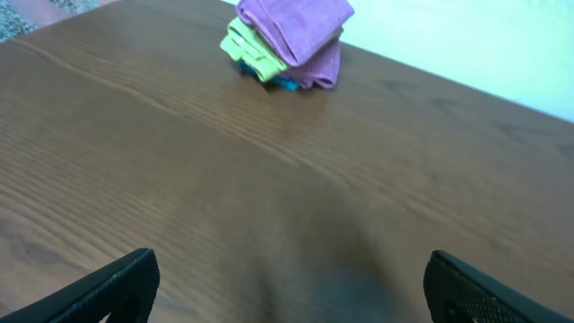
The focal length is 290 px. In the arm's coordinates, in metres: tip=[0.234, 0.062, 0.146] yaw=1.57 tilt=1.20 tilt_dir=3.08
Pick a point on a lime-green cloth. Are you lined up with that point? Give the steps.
Lime-green cloth: pixel (247, 49)
Spot straight below the gripper: below the image
Gap right in the image ≈ -0.041 m
Gap up in the image ≈ 0.328 m
Image right, in the arm's axes = (cos(yaw), sin(yaw)) = (cos(1.57), sin(1.57)) = (0.001, 1.000)
Image up, in the arm's axes = (-sin(yaw), cos(yaw)) = (-1.000, 0.001)
Move = gap right · image right + gap up · image up = -0.041 · (0.001, 1.000) + 0.328 · (-1.000, 0.001) = (-0.328, -0.041) m
Target = tip + move = (0.234, 0.062) + (-0.328, -0.041) = (-0.094, 0.021) m
Length of the move = √((-0.328)² + (-0.041)²) = 0.331 m
Lined up (within 0.02 m)? 0.331 ≥ 0.02, so no
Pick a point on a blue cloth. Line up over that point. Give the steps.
Blue cloth: pixel (287, 83)
Spot straight below the gripper: below the image
Gap right in the image ≈ 0.020 m
Gap up in the image ≈ 0.335 m
Image right, in the arm's axes = (cos(yaw), sin(yaw)) = (cos(1.57), sin(1.57)) = (0.001, 1.000)
Image up, in the arm's axes = (-sin(yaw), cos(yaw)) = (-1.000, 0.001)
Move = gap right · image right + gap up · image up = 0.020 · (0.001, 1.000) + 0.335 · (-1.000, 0.001) = (-0.335, 0.020) m
Target = tip + move = (0.234, 0.062) + (-0.335, 0.020) = (-0.101, 0.082) m
Length of the move = √((-0.335)² + 0.020²) = 0.336 m
Lined up already (within 0.02 m)? 0.336 ≥ 0.02, so no
